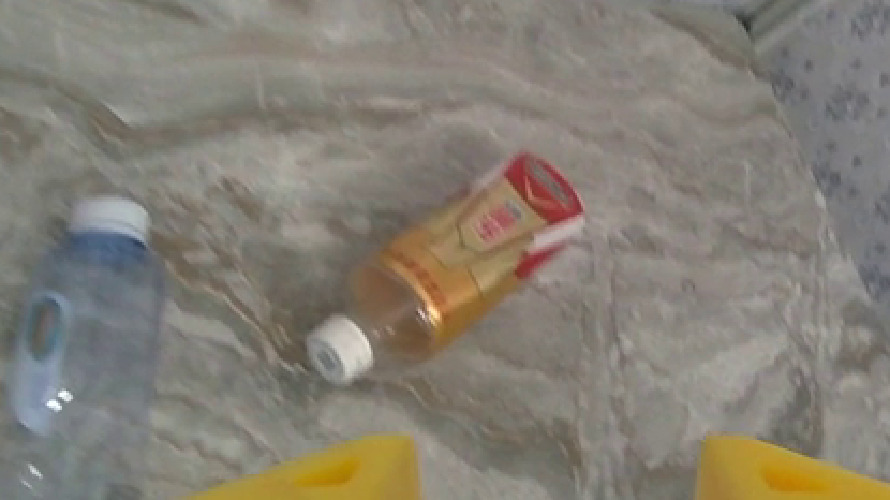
required jaw opening for the bottle at <451, 267>: 6 cm.
camera range to the bottle at <451, 267>: 44 cm.
